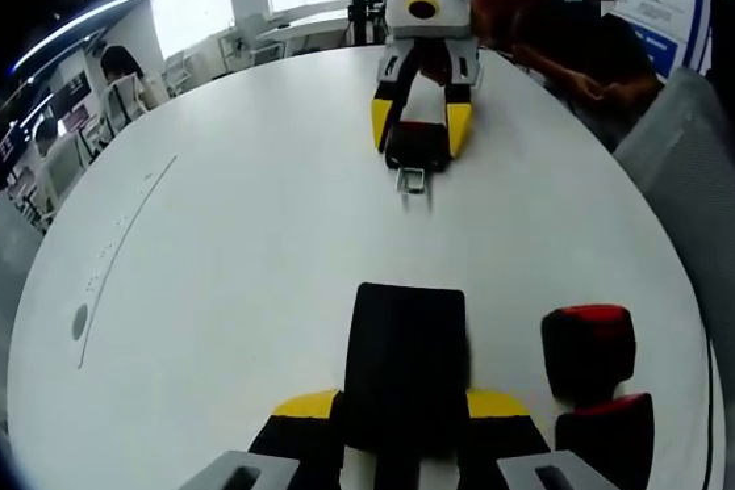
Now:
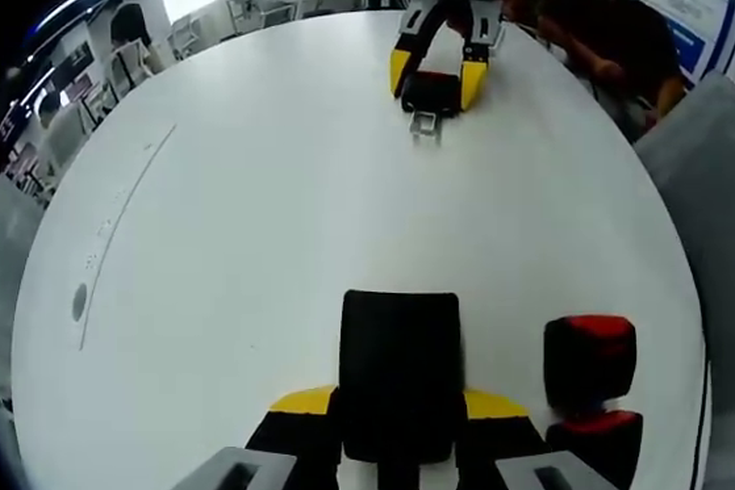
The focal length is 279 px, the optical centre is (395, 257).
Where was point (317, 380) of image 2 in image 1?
[320, 384]
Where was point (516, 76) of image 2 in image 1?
[494, 102]
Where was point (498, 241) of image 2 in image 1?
[488, 249]
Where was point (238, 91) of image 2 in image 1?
[233, 126]
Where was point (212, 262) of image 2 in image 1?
[213, 283]
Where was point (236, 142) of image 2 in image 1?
[233, 173]
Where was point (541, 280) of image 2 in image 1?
[532, 282]
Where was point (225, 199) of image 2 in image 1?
[225, 224]
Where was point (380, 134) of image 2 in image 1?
[370, 162]
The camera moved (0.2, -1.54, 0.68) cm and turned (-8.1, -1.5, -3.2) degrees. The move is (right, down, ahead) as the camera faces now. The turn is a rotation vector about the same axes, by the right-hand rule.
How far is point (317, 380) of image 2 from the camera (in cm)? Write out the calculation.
Same point in image 1: (320, 384)
Lens distortion: too large to triangulate
Depth by eye ~ 12.6 cm
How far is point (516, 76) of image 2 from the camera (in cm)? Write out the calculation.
Same point in image 1: (494, 102)
Lens distortion: too large to triangulate
Depth by eye ~ 27.0 cm
